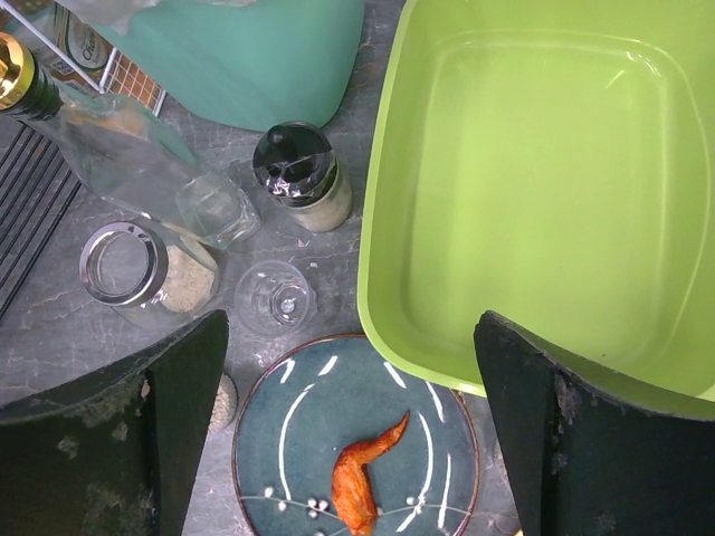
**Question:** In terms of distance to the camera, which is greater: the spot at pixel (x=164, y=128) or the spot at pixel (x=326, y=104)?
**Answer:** The spot at pixel (x=326, y=104).

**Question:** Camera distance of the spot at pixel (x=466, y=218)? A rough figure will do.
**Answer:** Approx. 41cm.

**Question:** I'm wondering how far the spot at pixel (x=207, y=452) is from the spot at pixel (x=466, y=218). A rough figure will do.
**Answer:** Approx. 33cm.

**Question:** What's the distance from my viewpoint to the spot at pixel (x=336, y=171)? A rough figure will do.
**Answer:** Approx. 34cm.

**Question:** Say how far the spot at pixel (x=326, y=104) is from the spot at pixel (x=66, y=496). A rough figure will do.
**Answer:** Approx. 39cm.

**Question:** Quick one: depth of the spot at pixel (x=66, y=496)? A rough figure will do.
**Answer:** Approx. 7cm.

